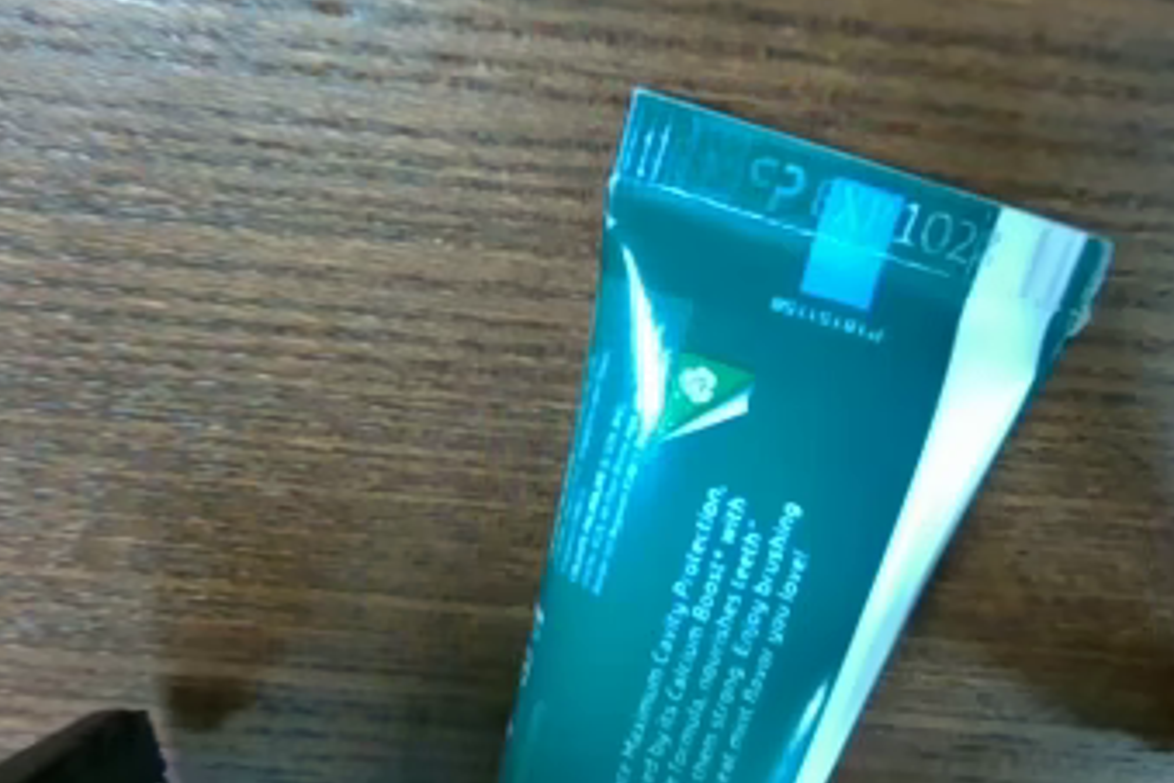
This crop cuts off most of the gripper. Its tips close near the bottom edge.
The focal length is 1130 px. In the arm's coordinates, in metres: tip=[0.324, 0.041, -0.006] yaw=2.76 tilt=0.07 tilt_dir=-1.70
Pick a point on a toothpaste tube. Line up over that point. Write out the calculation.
Toothpaste tube: at (749, 611)
Where the gripper would land: (690, 768)
Offset right in the picture ≈ 0.004 m
Offset up in the picture ≈ 0.022 m
Picture right, in the arm's axes = (cos(yaw), sin(yaw)) = (cos(2.76), sin(2.76)) = (-0.928, 0.372)
Picture up, in the arm's axes = (-sin(yaw), cos(yaw)) = (-0.372, -0.928)
Move = offset right * picture right + offset up * picture up = 0.004 * (-0.928, 0.372) + 0.022 * (-0.372, -0.928) = (-0.012, -0.019) m
New position = tip + move = (0.324, 0.041) + (-0.012, -0.019) = (0.312, 0.022) m
Distance to move = sqrt((-0.012)^2 + (-0.019)^2) = 0.022 m
Lined up before the move (within 0.02 m)? 0.022 >= 0.02, so no
